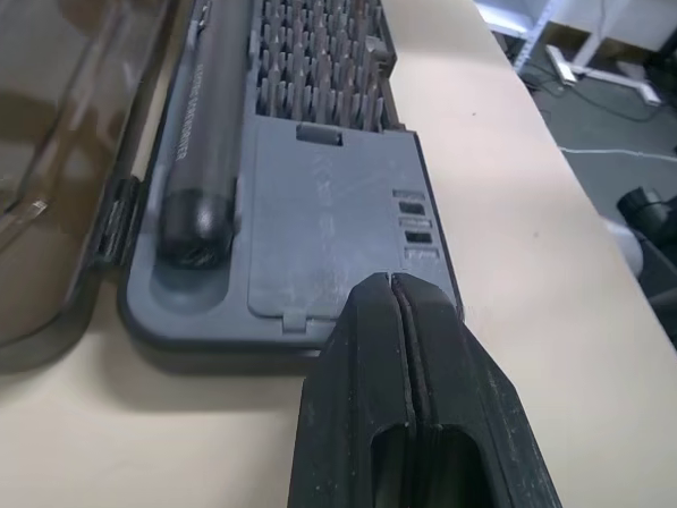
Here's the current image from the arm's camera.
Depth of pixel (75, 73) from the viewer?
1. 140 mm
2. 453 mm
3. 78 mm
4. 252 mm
1
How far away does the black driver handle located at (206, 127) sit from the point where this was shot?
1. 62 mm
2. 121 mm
2
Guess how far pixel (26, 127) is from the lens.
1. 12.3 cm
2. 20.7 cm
1
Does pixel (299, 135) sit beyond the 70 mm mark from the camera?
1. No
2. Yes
2
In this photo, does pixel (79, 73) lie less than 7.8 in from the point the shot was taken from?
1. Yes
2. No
1
